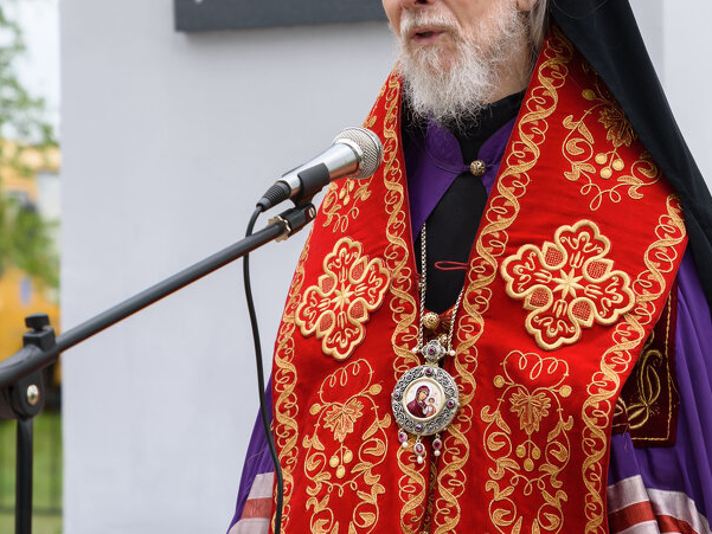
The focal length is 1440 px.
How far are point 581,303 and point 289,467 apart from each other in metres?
0.55

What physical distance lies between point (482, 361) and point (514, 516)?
24 cm

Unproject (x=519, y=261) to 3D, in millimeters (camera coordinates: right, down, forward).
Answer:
(256, -9, 2254)

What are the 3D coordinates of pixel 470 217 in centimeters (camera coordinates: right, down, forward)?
(19, -8, 237)

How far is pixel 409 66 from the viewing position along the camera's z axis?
2.36m

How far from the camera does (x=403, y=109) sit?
2494 mm

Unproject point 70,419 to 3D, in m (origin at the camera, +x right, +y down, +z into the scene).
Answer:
(-0.83, 0.45, 4.26)

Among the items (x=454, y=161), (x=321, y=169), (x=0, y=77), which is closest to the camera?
(x=321, y=169)

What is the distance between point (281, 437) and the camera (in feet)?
7.92

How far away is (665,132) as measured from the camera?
2.24m

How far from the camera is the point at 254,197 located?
398cm

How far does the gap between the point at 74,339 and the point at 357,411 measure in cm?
56

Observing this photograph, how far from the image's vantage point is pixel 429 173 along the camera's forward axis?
2.45 metres

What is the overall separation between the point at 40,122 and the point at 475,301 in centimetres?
810

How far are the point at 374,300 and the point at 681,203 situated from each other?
1.67ft

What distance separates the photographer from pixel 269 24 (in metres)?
3.92

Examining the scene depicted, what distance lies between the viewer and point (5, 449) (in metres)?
12.9

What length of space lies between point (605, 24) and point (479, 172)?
0.32 m

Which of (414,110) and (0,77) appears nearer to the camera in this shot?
(414,110)

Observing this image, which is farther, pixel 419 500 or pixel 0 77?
pixel 0 77

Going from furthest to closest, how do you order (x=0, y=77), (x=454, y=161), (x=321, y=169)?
(x=0, y=77) > (x=454, y=161) > (x=321, y=169)

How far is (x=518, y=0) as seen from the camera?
235 cm

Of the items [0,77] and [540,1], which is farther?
[0,77]
